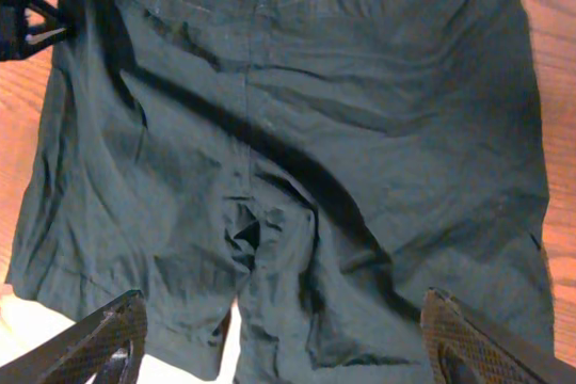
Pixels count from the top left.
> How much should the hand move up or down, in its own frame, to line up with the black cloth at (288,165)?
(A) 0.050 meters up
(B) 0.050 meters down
B
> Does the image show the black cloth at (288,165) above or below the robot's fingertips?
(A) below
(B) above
B
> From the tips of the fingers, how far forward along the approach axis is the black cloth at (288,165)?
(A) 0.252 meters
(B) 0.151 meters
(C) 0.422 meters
A
